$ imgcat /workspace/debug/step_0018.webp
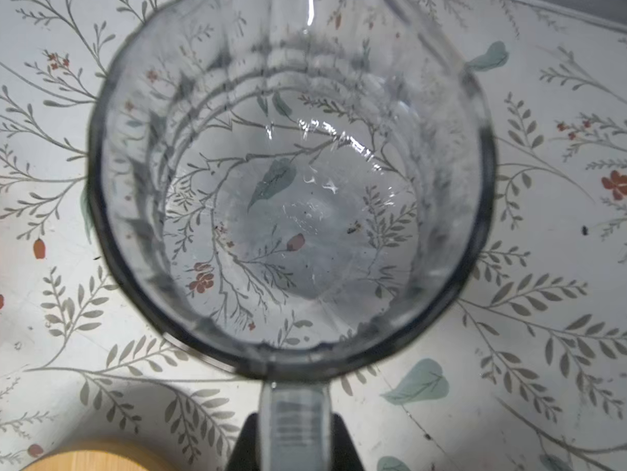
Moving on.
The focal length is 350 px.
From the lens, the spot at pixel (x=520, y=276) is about 18 cm away.
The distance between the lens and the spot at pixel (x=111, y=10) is 19 cm.
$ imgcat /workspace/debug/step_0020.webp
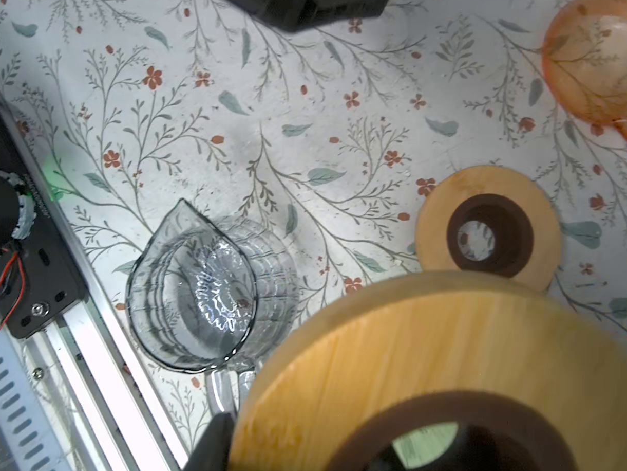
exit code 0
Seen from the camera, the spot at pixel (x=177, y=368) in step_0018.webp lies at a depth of 17 cm.
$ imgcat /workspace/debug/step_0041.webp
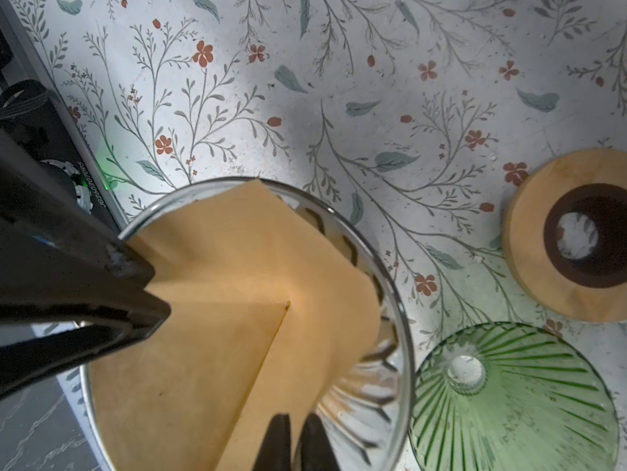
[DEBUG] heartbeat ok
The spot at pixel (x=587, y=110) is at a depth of 25 cm.
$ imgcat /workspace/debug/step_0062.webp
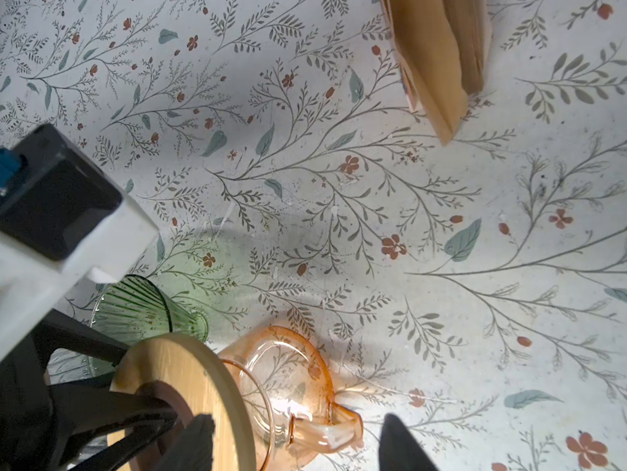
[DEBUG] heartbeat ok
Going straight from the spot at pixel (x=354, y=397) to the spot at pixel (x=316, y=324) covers 6 cm.
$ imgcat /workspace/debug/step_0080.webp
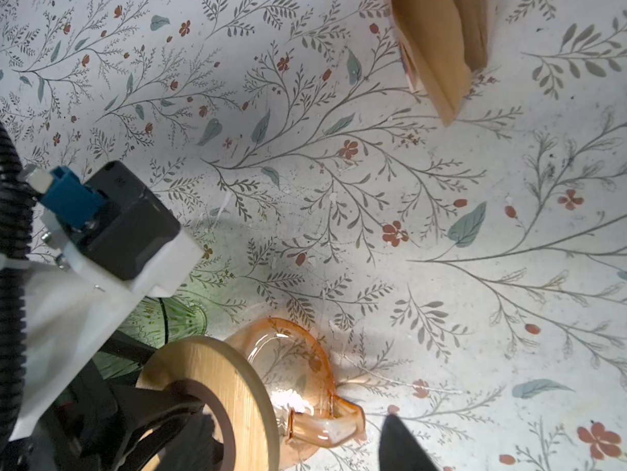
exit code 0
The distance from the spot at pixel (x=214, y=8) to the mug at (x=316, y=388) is 37 cm.
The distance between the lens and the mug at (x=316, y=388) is 28 cm.
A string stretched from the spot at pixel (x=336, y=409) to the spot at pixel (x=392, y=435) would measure 19 cm.
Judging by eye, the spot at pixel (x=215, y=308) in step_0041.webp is 14 cm from the camera.
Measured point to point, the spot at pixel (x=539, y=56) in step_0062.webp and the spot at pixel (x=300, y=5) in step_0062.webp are 22 cm apart.
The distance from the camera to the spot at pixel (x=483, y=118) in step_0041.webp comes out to 25 cm.
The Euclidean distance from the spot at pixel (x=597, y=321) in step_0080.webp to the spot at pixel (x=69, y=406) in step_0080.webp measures 28 cm.
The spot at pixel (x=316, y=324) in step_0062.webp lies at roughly 29 cm from the camera.
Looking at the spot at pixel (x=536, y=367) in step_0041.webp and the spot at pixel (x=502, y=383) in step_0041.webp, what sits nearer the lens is the spot at pixel (x=536, y=367) in step_0041.webp.
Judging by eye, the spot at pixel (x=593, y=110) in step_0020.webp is 29 cm from the camera.
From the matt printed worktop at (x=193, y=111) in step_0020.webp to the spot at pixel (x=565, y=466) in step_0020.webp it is 31 cm.
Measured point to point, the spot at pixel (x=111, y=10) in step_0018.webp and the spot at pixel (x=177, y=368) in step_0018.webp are 19 cm apart.
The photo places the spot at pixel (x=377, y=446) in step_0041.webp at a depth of 10 cm.
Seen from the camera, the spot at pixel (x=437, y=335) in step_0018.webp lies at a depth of 17 cm.
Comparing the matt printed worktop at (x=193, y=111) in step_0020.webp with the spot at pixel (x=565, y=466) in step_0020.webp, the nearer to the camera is the spot at pixel (x=565, y=466) in step_0020.webp.
